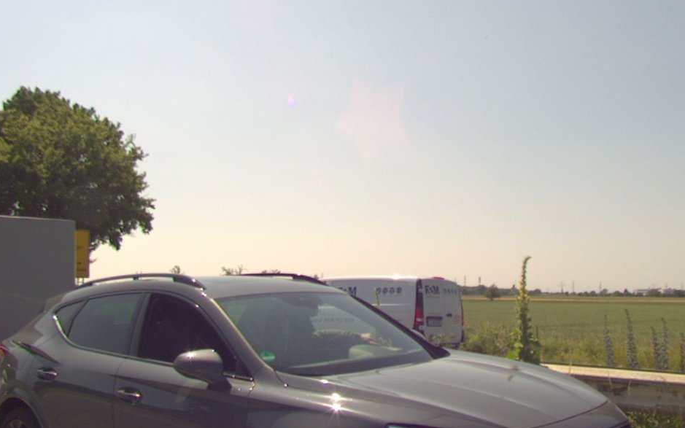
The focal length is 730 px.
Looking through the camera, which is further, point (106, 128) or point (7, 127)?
point (106, 128)

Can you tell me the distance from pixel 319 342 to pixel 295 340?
0.62 ft

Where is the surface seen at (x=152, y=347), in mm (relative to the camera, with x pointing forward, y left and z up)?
(4110, 1088, -743)

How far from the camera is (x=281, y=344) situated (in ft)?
15.2

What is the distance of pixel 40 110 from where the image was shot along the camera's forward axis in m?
41.3

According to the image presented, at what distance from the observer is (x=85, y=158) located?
3685 cm

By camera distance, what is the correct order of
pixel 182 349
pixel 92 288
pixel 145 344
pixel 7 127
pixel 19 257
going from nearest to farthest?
pixel 145 344 < pixel 182 349 < pixel 92 288 < pixel 19 257 < pixel 7 127

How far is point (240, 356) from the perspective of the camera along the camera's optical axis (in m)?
4.77

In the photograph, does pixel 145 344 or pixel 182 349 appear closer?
pixel 145 344

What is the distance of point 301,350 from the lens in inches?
194

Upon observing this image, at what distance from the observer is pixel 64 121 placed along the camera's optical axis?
37500 mm

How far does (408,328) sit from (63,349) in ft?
7.06

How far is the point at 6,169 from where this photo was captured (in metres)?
34.6

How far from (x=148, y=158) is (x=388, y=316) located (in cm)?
3689

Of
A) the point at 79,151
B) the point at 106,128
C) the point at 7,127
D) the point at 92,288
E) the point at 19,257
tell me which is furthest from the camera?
the point at 106,128

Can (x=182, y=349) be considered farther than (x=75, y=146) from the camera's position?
No

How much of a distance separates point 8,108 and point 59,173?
8455 millimetres

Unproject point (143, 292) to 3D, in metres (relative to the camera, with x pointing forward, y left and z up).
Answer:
(4.26, 1.17, -0.45)

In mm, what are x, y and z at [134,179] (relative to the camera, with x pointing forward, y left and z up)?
(39917, 11331, 1792)

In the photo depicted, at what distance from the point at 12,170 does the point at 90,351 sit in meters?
34.1

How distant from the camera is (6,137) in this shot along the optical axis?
120ft

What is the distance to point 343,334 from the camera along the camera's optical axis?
4.92 m

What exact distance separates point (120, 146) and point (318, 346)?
41.6m
